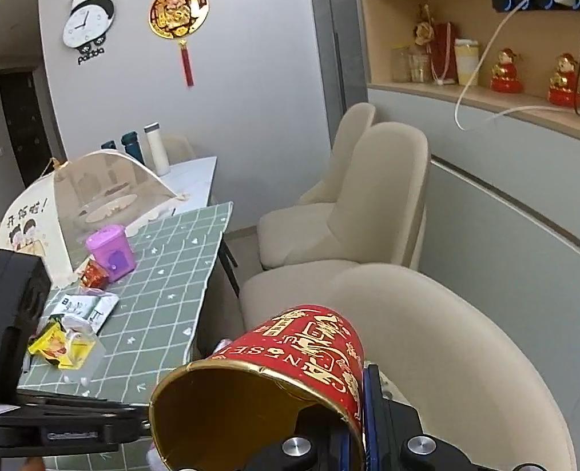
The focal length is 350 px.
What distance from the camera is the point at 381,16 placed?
1232 mm

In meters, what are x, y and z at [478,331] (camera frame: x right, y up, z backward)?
(0.137, -0.069, -0.225)

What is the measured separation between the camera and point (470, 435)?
19.5 centimetres

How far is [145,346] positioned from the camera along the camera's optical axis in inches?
18.12

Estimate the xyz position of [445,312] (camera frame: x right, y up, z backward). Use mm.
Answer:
(122, -60, -253)

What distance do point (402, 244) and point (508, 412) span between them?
0.633m

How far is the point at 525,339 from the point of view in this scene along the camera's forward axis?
0.661 m

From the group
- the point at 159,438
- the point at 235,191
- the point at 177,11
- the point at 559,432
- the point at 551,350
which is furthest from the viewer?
the point at 235,191

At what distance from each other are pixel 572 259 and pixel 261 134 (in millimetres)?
2051

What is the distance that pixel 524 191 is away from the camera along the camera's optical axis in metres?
0.605

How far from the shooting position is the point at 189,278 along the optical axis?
0.600m

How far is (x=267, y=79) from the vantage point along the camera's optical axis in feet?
6.993

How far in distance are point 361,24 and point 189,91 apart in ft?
4.064

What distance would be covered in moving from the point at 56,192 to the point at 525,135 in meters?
1.200

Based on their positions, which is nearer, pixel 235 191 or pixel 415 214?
pixel 415 214

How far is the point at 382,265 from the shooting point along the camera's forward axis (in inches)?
13.11

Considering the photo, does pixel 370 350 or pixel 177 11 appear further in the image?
pixel 177 11

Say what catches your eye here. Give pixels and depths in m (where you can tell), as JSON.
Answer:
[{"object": "purple container", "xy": [110, 251], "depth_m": 0.636}, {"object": "mesh food cover", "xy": [84, 208]}, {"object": "green checked table", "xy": [170, 271], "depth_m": 0.642}]
